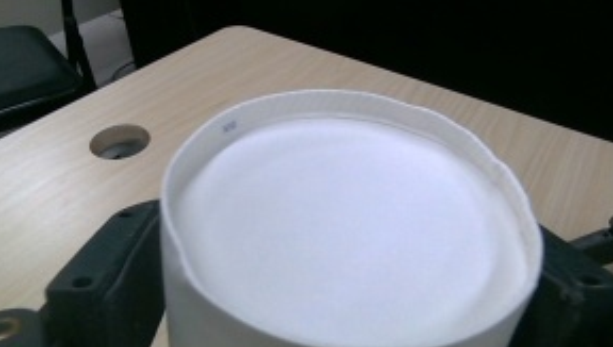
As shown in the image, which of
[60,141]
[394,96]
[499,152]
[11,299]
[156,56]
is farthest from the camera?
[156,56]

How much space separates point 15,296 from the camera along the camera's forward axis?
0.837 ft

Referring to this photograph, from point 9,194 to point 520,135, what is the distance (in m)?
0.42

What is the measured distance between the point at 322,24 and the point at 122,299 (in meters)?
1.17

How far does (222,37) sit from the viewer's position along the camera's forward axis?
0.55 meters

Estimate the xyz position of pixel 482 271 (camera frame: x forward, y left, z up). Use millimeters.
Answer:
(68, -25, -14)

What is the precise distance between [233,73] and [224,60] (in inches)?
1.21

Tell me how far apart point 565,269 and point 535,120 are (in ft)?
1.33

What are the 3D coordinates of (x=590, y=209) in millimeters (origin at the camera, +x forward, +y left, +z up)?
(349, -204, -27)

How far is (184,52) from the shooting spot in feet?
1.67

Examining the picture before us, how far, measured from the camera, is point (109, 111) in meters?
0.41

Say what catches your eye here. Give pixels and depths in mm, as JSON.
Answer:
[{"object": "cup", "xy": [350, 241], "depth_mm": 69}]

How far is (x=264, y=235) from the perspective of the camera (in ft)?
0.22

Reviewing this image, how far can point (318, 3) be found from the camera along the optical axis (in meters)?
1.15

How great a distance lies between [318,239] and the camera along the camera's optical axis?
0.226 ft

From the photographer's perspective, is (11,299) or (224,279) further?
(11,299)

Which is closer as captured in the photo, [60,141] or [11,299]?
[11,299]

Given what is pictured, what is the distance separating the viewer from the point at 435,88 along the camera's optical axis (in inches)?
18.73
